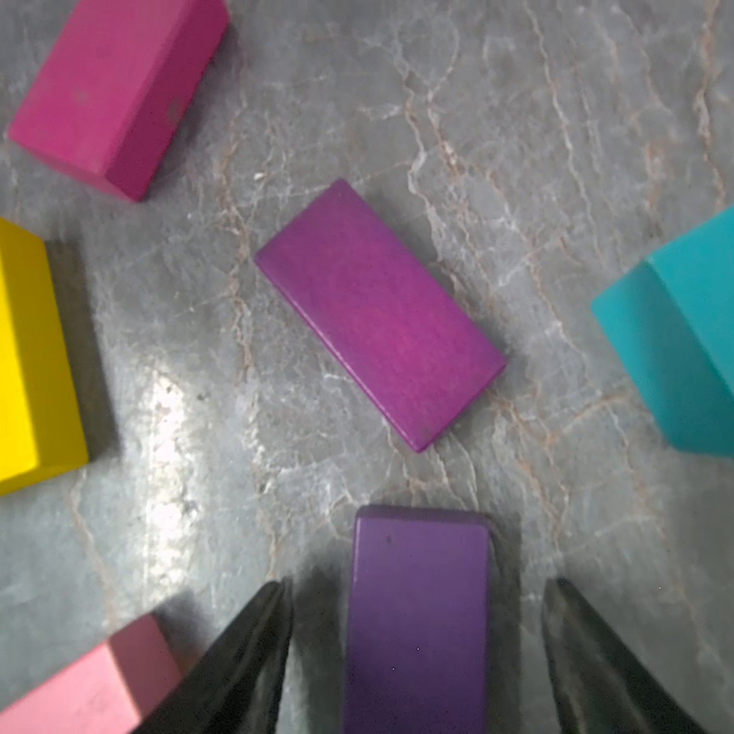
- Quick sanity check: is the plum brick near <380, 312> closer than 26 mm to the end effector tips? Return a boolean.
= false
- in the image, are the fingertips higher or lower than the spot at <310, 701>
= higher
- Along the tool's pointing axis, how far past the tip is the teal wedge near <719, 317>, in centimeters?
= 1.2
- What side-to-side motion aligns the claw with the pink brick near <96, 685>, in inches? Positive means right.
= -2.6
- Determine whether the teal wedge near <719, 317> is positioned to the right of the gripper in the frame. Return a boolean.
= true
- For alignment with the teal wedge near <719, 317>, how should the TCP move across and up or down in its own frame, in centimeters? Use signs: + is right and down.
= 5.7, -6.0
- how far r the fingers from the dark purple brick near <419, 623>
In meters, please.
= 0.009
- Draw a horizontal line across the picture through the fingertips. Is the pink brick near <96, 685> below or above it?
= below
